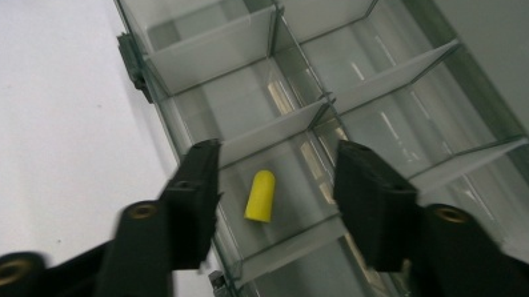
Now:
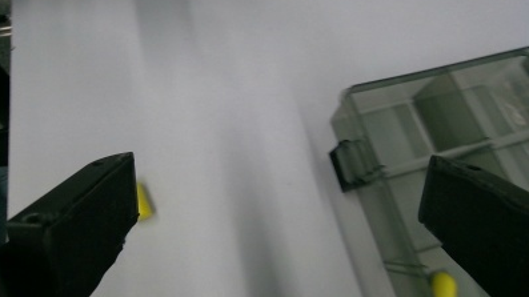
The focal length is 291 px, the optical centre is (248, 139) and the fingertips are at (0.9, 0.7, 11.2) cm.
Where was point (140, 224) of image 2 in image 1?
out of view
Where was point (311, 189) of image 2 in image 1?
[122, 107]
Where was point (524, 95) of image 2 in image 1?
out of view
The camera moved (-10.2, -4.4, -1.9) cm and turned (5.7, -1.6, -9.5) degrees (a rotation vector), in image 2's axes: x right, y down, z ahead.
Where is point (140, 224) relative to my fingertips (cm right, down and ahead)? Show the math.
In image 1: out of view, so can't triangulate
Estimated depth ≈ 17.5 cm
Right of the camera = (x − centre x) × depth / focal length = (140 − 248) × 17.5 / 291 = -6.5 cm
Down from the camera = (y − centre y) × depth / focal length = (224 − 139) × 17.5 / 291 = 5.1 cm
Offset = (right, down, depth) − fingertips = (-6.5, 5.1, 17.5) − (0.9, 0.7, 11.2) = (-7.4, 4.4, 6.3) cm
Between the fingers? no
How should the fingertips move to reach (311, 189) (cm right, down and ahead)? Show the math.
In image 1: (122, 107)
Lens distortion: small
Without the rotation = (122, 107) rotated by (-5.7, 1.6, 9.5) degrees = (137, 117)
Shift in x = 137 − 311 = -174 px
Pixels from centre = 137 − 248 = -111 px
Depth = (focal length × move right − pixels from centre × move ahead) / shift = (291 × (-10.2) − (-111) × (-1.9)) / (-174) = (-2968.2 − 210.9) / (-174) = -3179.1 / (-174) = 18.3 cm
Right of the camera = (x − centre x) × depth / focal length = (311 − 248) × 18.3 / 291 = 4.0 cm
Down from the camera = (y − centre y) × depth / focal length = (189 − 139) × 18.3 / 291 = 3.1 cm
Offset = (right, down, depth) − fingertips = (4.0, 3.1, 18.3) − (0.9, 0.7, 11.2) = (3.1, 2.4, 7.1) cm
Between the fingers? no
